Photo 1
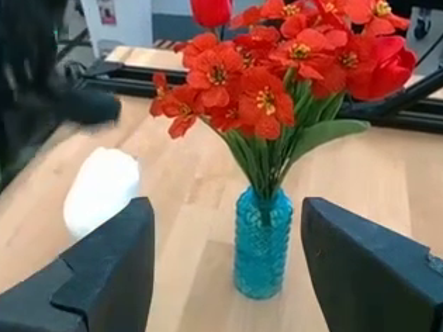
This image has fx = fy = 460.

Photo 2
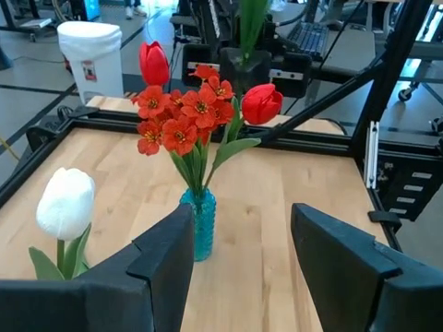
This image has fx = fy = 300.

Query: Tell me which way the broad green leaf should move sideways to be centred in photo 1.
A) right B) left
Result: B
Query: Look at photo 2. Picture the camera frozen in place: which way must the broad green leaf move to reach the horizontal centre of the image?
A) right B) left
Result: A
